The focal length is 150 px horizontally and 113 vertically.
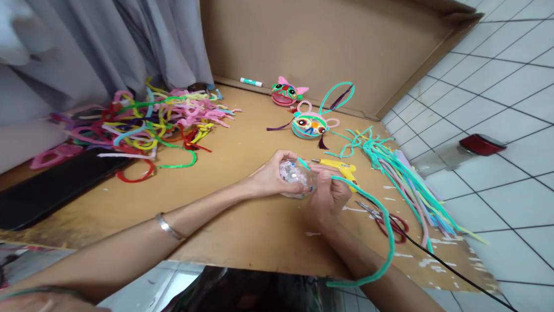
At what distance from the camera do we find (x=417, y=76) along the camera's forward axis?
58.2cm

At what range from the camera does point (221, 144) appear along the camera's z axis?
1.366 ft

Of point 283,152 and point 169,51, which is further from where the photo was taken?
point 169,51

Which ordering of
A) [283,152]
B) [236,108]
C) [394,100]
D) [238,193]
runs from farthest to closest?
1. [394,100]
2. [236,108]
3. [283,152]
4. [238,193]

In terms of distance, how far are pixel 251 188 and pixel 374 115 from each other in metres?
0.810

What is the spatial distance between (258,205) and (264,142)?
0.229 meters

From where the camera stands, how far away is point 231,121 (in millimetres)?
487

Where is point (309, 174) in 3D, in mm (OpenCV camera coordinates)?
(58, 44, 273)

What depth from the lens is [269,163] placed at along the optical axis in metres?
0.276

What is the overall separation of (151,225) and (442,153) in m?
0.713

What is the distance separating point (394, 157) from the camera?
0.474 meters

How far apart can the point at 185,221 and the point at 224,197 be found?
5.8 centimetres

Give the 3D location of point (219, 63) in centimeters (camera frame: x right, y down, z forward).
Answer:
(-24.8, -52.8, 66.4)

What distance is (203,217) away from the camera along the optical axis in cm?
23.1

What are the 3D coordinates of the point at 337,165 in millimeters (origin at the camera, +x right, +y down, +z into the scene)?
(164, 32, 404)

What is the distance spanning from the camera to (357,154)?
49.5 cm

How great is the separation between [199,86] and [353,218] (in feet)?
2.542

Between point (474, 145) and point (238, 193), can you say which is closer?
point (238, 193)

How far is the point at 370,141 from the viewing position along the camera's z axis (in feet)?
1.795

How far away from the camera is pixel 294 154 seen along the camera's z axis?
0.971 feet

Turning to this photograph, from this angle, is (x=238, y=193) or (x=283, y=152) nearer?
(x=238, y=193)

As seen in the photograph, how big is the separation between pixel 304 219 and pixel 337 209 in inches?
4.01

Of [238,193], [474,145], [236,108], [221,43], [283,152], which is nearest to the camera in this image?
[238,193]
